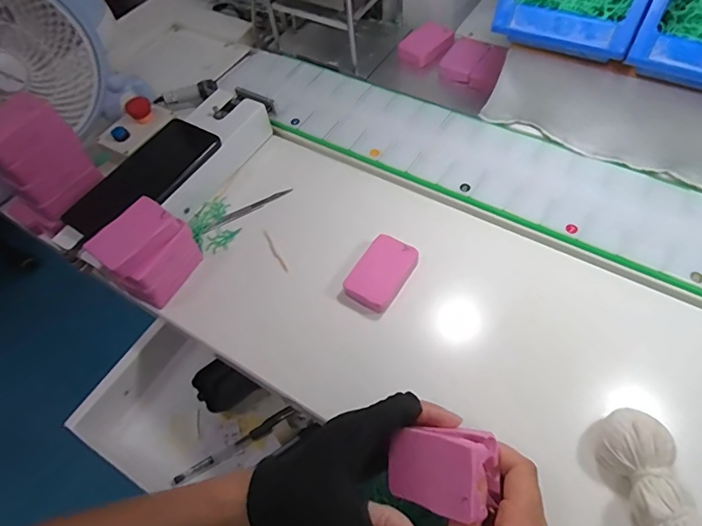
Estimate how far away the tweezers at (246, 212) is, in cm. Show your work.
Edges: (203, 229), (292, 189)
Real size parallel to the image plane ≈ 11.0 cm
Apparent size = √((292 - 203)² + (229 - 189)²) = 98 px
Focal length ≈ 450 px
Distance = focal length · real size / apparent size = 450 · 11.0 / 98 = 50.5 cm
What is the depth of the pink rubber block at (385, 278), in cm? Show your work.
Edges: (401, 241), (360, 304)
Real size parallel to the image plane ≈ 7.2 cm
Apparent size = √((401 - 360)² + (304 - 241)²) = 75 px
Distance = focal length · real size / apparent size = 450 · 7.2 / 75 = 43.2 cm
